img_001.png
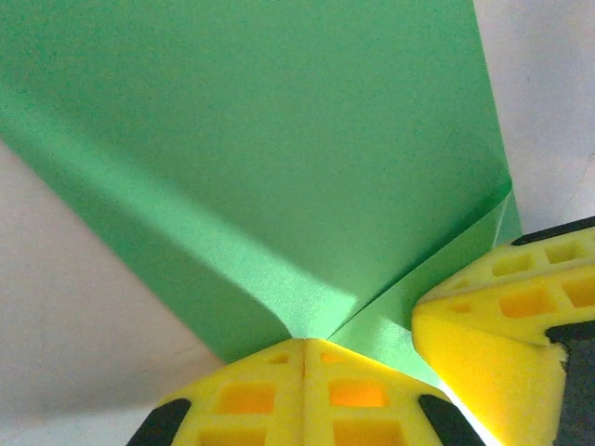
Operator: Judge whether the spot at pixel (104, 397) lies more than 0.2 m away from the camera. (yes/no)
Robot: No.
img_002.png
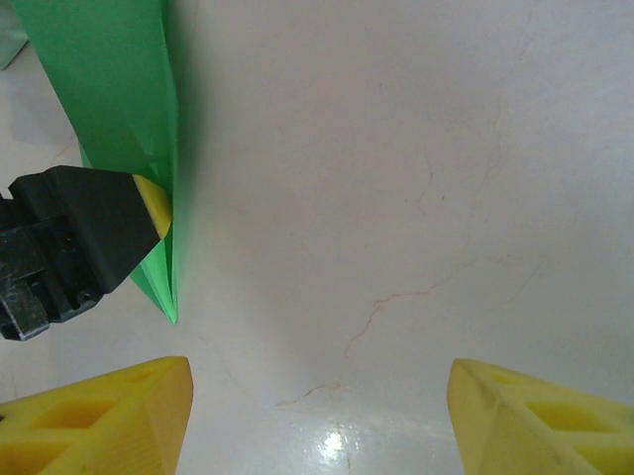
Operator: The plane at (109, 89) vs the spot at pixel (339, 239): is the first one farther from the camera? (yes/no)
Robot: Yes.
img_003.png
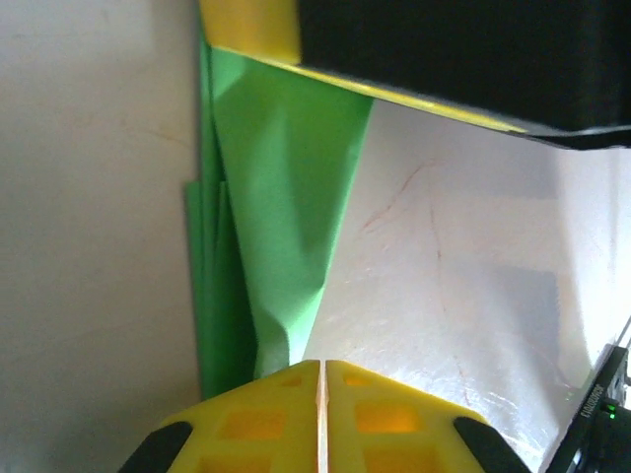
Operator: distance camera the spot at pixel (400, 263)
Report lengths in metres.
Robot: 0.132 m.
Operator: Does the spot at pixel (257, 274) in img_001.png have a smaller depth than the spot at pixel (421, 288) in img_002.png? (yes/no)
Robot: Yes.
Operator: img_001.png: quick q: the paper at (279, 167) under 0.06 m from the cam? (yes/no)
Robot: No.
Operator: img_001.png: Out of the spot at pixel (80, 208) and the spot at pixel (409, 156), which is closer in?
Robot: The spot at pixel (80, 208).
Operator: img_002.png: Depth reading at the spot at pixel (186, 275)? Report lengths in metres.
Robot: 0.231 m.
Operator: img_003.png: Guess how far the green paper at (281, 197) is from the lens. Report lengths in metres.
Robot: 0.087 m.
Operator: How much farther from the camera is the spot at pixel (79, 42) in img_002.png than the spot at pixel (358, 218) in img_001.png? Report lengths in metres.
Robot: 0.121 m.
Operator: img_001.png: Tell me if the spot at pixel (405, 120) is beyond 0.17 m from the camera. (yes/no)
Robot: No.
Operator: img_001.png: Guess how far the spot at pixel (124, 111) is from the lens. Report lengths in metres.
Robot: 0.061 m.
